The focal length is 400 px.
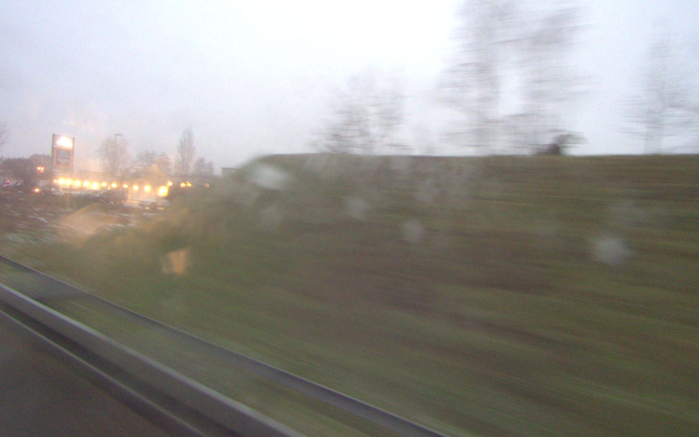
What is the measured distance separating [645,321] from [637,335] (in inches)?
9.0

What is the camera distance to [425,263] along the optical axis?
6.07m

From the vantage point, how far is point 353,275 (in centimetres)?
643

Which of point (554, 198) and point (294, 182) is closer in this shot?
point (554, 198)

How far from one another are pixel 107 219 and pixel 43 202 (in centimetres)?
2179

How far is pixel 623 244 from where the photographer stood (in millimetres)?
5354

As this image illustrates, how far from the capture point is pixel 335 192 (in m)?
8.96

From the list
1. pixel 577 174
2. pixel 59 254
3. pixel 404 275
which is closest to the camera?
pixel 404 275

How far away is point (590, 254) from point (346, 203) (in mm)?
4618

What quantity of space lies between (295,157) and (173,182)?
1192 inches

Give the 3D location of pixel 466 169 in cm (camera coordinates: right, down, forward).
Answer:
(245, -98, 823)

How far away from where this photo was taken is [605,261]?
5185mm

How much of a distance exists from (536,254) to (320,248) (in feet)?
11.8

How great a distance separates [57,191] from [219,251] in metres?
60.7

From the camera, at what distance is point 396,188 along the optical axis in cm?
827

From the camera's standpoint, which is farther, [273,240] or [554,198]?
[273,240]

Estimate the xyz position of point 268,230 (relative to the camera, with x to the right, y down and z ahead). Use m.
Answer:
(-1.69, 0.25, 8.43)

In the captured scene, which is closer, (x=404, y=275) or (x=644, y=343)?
(x=644, y=343)

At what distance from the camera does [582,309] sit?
4647mm

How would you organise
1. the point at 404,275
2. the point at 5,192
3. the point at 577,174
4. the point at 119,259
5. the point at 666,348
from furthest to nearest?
the point at 5,192 > the point at 119,259 > the point at 577,174 > the point at 404,275 > the point at 666,348

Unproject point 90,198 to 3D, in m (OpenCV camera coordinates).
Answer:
(-32.48, -2.36, 51.44)

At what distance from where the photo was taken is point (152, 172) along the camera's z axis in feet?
138

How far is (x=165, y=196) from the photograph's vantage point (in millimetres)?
38270
